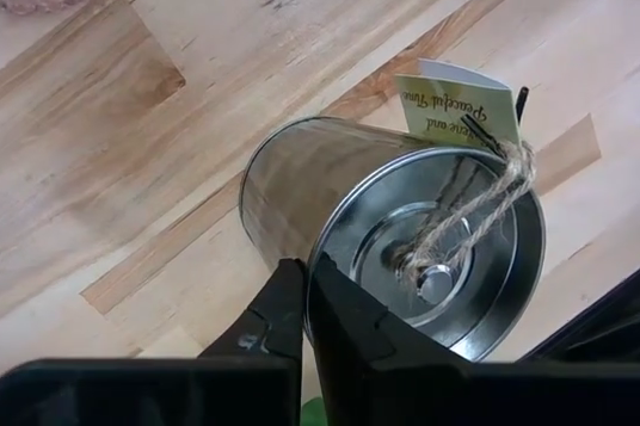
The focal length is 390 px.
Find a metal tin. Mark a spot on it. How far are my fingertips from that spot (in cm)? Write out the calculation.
Where the fingertips would meet: at (301, 282), depth ≈ 11.0 cm
Metal tin: at (343, 180), depth ≈ 10.4 cm
Ahead = object depth − fingertip depth = 10.4 − 11.0 = -0.6 cm
Right of the fingertips ≈ 1.1 cm
Down from the fingertips ≈ -2.8 cm
Distance = √(ahead² + right² + down²) = √((-0.6)² + 1.1² + (-2.8)²) = 3.1 cm
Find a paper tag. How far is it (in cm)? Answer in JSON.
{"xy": [451, 92], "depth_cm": 11.5}
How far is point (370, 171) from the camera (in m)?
0.100
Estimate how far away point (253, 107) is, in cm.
14.8
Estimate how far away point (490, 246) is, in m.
0.123
